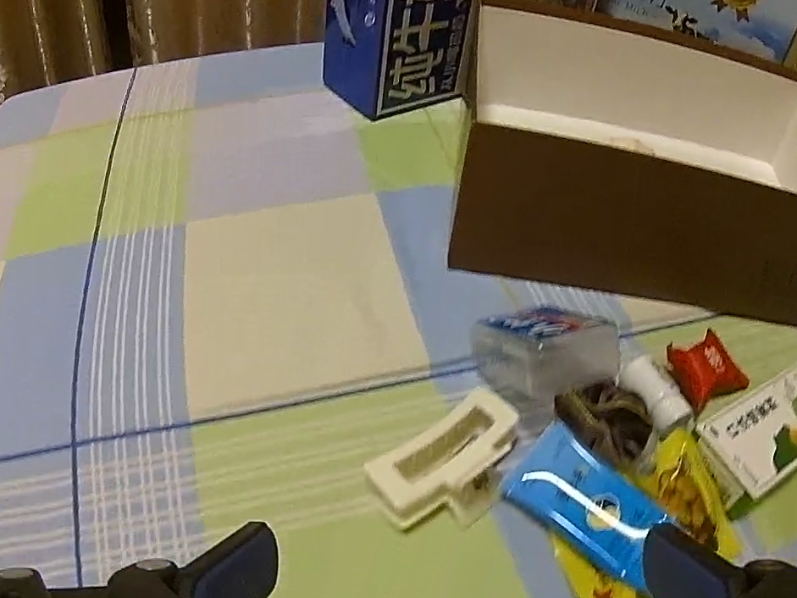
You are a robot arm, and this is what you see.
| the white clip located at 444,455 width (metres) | 0.045 |
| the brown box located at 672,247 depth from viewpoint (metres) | 0.402 |
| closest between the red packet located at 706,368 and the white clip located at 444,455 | white clip |
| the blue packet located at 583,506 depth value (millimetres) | 315 |
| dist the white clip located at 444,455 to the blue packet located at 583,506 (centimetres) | 7.7 |
